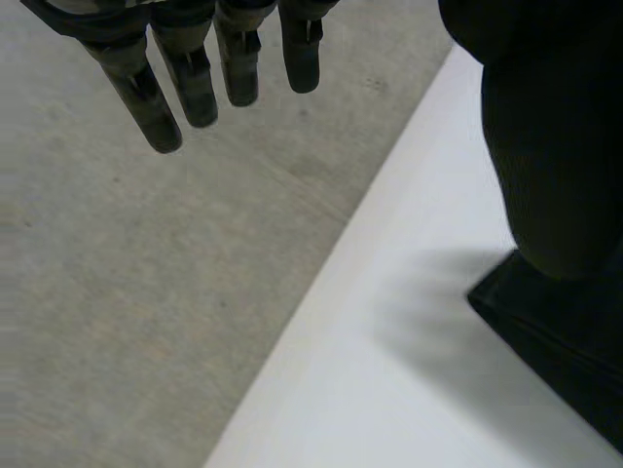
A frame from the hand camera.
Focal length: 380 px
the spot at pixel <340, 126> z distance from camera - 60.3 centimeters
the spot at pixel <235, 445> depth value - 47.3 centimeters
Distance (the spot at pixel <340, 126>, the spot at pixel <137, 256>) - 36.0 centimeters
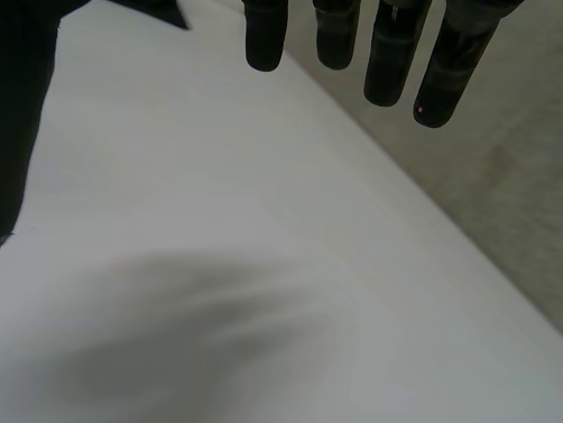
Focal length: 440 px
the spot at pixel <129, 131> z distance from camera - 33.0 centimeters
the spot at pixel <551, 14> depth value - 62.1 centimeters
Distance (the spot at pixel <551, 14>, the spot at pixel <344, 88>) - 32.1 centimeters
